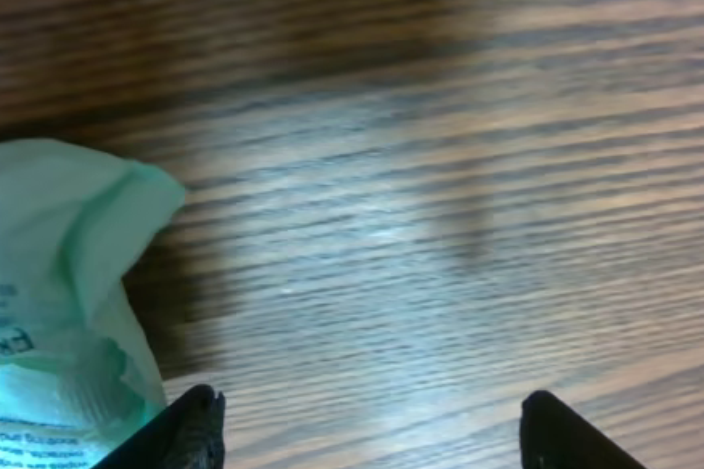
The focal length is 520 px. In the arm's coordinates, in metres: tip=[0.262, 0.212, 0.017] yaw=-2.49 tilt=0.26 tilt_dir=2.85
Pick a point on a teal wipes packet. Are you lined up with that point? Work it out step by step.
Teal wipes packet: pixel (21, 220)
Spot straight below the gripper: (369, 320)
Offset right in the picture ≈ -0.047 m
Offset up in the picture ≈ 0.045 m
Picture right, in the arm's axes = (cos(yaw), sin(yaw)) = (cos(-2.49), sin(-2.49)) = (-0.795, -0.606)
Picture up, in the arm's axes = (-sin(yaw), cos(yaw)) = (0.606, -0.795)
Move = offset right × picture right + offset up × picture up = -0.047 × (-0.795, -0.606) + 0.045 × (0.606, -0.795) = (0.065, -0.007) m
Target = tip + move = (0.262, 0.212) + (0.065, -0.007) = (0.327, 0.205) m
Length of the move = √(0.065² + (-0.007)²) = 0.065 m
Lined up (within 0.02 m)? 0.065 ≥ 0.02, so no
